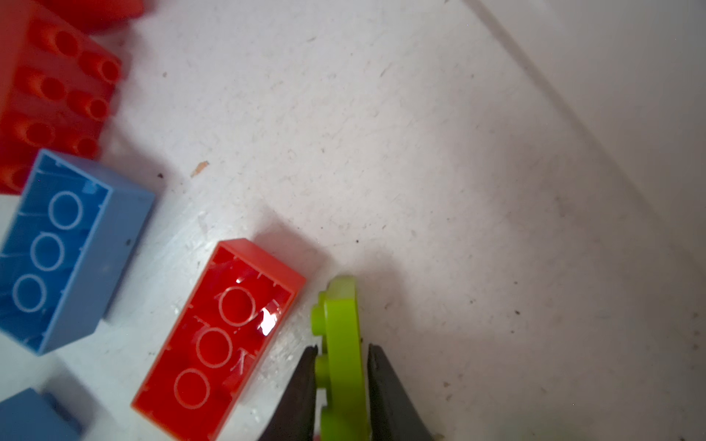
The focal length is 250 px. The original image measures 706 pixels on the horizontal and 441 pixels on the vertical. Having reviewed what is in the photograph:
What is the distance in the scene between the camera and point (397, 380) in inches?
2.91

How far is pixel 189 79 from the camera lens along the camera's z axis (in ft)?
0.362

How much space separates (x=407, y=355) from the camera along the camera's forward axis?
0.337 feet

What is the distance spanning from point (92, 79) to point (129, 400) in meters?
0.132

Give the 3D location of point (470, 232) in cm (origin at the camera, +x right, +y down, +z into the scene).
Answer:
(5.4, 0.5, 10.2)

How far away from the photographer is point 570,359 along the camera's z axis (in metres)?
0.098

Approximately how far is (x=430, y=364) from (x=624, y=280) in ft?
0.269

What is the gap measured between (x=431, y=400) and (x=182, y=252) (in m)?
0.122

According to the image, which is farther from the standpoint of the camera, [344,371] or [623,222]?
[623,222]

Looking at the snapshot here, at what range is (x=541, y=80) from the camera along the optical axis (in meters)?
0.100

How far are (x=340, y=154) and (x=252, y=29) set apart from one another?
65mm

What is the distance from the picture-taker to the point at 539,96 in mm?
100

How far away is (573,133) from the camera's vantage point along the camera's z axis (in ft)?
0.325

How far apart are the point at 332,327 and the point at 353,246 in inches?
1.43

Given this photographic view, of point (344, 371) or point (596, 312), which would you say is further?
point (596, 312)

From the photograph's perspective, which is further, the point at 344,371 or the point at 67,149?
the point at 67,149

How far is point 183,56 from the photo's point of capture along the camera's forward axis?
0.111m

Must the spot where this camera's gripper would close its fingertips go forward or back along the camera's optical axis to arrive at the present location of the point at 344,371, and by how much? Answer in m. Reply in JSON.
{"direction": "back", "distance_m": 0.019}

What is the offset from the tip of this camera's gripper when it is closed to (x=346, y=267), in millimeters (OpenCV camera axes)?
(4, -31, 11)

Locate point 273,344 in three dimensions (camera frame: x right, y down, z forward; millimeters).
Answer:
(-29, 51, 107)

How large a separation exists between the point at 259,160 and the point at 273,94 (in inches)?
1.07

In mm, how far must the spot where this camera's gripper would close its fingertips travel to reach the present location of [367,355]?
16

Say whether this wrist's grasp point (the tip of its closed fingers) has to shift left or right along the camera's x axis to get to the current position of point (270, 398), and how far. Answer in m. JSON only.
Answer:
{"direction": "left", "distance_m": 0.029}

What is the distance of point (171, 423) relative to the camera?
8.6cm

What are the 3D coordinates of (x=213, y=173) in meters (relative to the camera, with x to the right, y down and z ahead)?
(-0.056, -0.019, 0.109)
